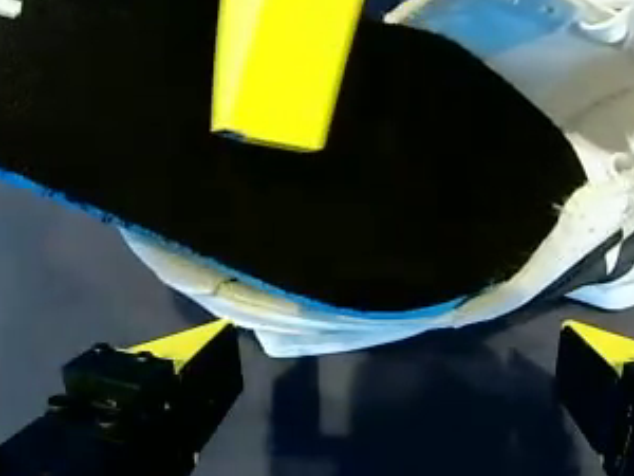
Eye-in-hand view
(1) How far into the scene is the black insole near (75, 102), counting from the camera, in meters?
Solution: approx. 0.066m
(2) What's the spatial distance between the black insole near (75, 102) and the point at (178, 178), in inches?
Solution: approx. 0.9in
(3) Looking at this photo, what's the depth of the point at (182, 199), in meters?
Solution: approx. 0.077m
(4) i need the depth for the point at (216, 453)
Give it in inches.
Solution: approx. 7.8in
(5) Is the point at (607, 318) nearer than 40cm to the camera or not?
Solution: yes
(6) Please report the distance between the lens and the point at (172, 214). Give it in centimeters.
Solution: approx. 7.6cm
